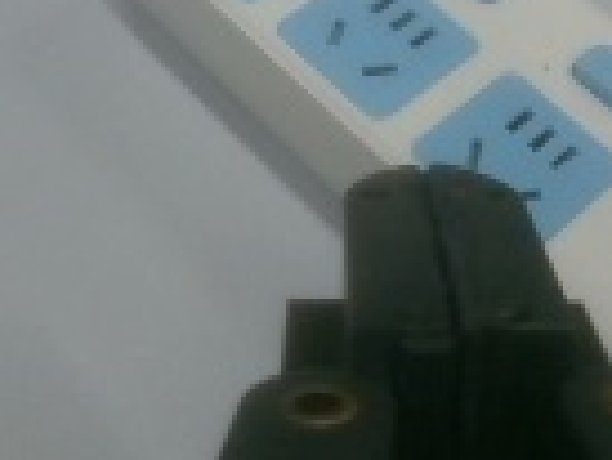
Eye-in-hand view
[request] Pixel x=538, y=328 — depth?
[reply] The z-distance from the camera to pixel x=538, y=328 is 3.3 in.
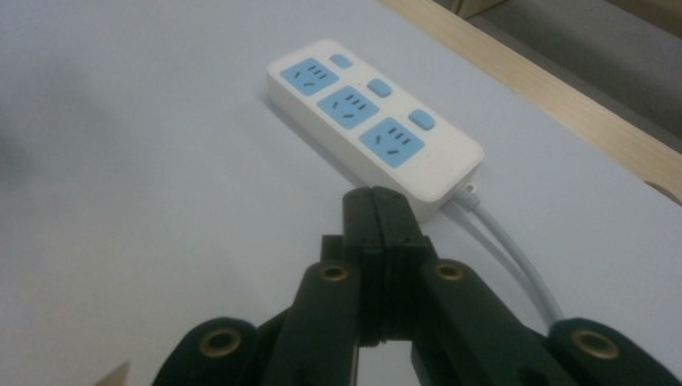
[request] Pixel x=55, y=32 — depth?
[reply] The z-distance from the camera to pixel x=55, y=32 is 12.1 in.
